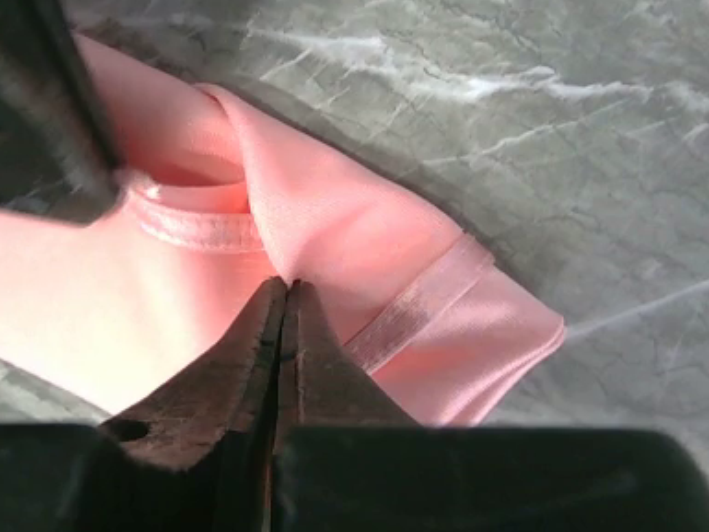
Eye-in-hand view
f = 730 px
(1) quick check: the point at 507,433 or the point at 452,251 closer to cam?
Solution: The point at 507,433
(2) What's the camera depth reading for the point at 632,140?
Solution: 0.141 m
(3) i need the depth for the point at 638,260
Solution: 0.152 m
